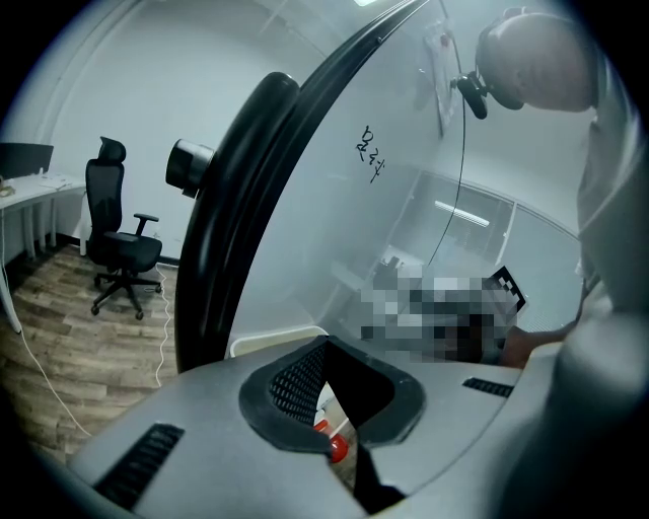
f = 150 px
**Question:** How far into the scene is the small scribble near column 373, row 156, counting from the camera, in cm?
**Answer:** 11.9 centimetres

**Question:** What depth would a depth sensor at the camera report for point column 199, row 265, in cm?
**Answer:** 6.2 centimetres

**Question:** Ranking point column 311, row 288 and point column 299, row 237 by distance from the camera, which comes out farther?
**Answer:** point column 311, row 288

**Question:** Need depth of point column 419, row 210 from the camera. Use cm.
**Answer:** 28.3 centimetres

